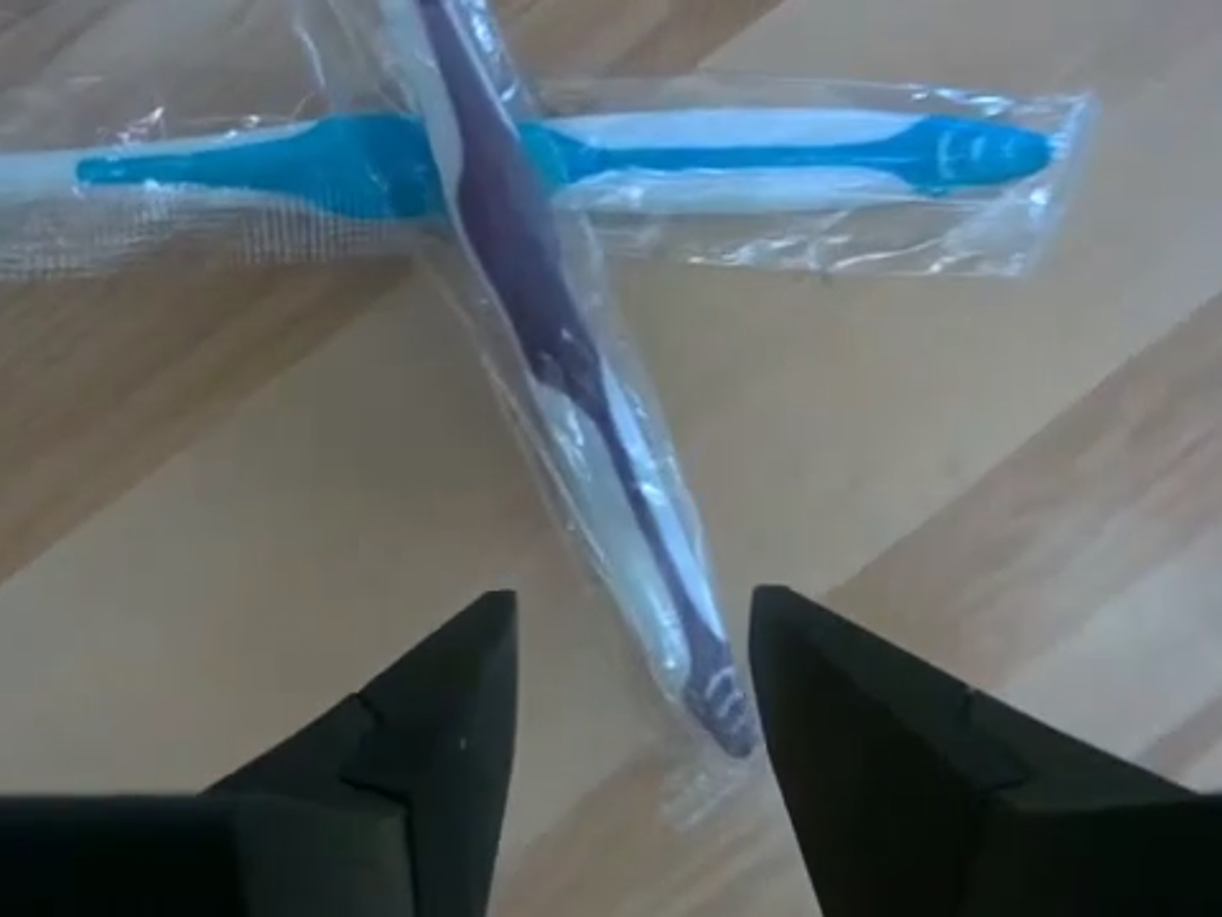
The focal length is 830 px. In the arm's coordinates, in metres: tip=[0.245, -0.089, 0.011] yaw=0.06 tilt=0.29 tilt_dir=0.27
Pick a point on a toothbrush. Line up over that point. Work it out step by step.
Toothbrush: at (594, 436)
Going straight down, the gripper lands at: (607, 566)
Error right in the image ≈ -0.004 m
Error up in the image ≈ 0.022 m
Image right, in the arm's axes = (cos(yaw), sin(yaw)) = (cos(0.06), sin(0.06)) = (0.998, 0.060)
Image up, in the arm's axes = (-sin(yaw), cos(yaw)) = (-0.060, 0.998)
Move = error right × image right + error up × image up = -0.004 × (0.998, 0.060) + 0.022 × (-0.060, 0.998) = (-0.005, 0.022) m
Target = tip + move = (0.245, -0.089) + (-0.005, 0.022) = (0.240, -0.067) m
Length of the move = √((-0.005)² + 0.022²) = 0.023 m
Lined up already (within 0.02 m)? 0.023 ≥ 0.02, so no
